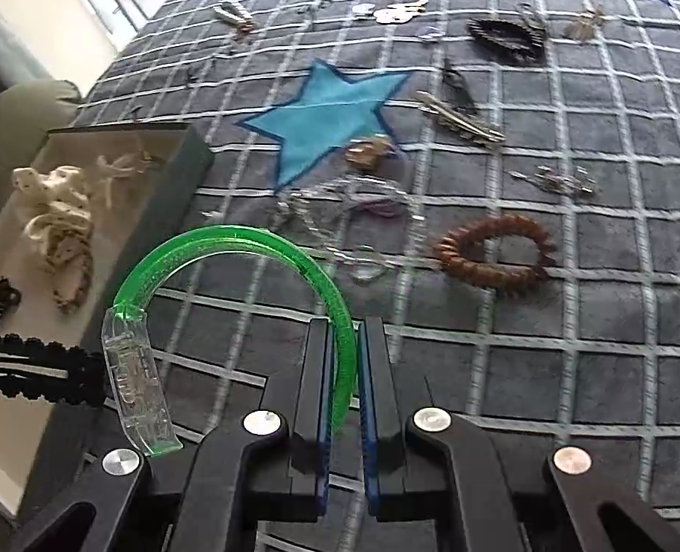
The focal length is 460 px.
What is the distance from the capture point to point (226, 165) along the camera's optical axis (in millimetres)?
316

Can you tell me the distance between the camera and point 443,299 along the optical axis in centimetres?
22.7

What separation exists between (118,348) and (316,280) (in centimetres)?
6.4

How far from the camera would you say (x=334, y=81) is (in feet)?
1.074

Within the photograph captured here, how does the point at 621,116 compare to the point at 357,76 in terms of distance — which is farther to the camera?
the point at 357,76

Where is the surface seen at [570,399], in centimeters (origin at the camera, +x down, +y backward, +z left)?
(5.9, -18.7, -10.5)

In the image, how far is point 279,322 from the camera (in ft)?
0.813

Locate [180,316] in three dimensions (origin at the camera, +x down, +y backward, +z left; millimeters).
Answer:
(26, -268, 97)

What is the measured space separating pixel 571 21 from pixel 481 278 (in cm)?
24.5

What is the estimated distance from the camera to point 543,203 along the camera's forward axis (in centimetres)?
23.4

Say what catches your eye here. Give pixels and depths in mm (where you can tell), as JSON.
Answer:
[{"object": "wooden bead bracelet", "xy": [493, 257]}, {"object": "black comb clip", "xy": [505, 38], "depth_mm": 300}, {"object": "green bangle", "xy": [234, 297]}]

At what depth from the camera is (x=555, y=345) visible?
0.199m

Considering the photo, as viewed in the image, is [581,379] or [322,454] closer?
[322,454]

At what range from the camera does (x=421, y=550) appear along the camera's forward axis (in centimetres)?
17.6

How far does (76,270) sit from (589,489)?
0.343 meters

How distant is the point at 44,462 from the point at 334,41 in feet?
1.252

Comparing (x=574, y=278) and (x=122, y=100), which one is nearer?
(x=574, y=278)

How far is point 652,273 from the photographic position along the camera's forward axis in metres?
0.198
